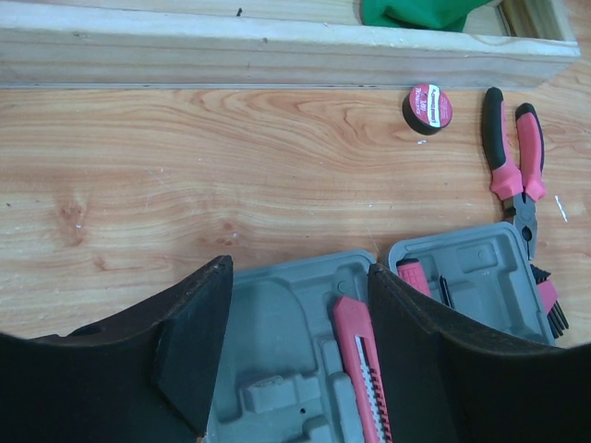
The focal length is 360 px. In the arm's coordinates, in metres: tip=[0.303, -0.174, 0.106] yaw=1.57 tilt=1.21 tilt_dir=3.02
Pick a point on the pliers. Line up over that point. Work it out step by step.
Pliers: pixel (518, 188)
Spot straight below the gripper: (260, 294)
Offset right in the image ≈ 0.211 m
Offset up in the image ≈ 0.097 m
Image right, in the arm's axes = (cos(yaw), sin(yaw)) = (cos(1.57), sin(1.57)) = (0.001, 1.000)
Image up, in the arm's axes = (-sin(yaw), cos(yaw)) = (-1.000, 0.001)
Move = offset right * image right + offset up * image up = 0.211 * (0.001, 1.000) + 0.097 * (-1.000, 0.001) = (-0.097, 0.211) m
Target = tip + move = (0.303, -0.174) + (-0.097, 0.211) = (0.206, 0.037) m
Length of the move = sqrt((-0.097)^2 + 0.211^2) = 0.232 m
Lined up before moving (within 0.02 m)? 0.232 >= 0.02, so no
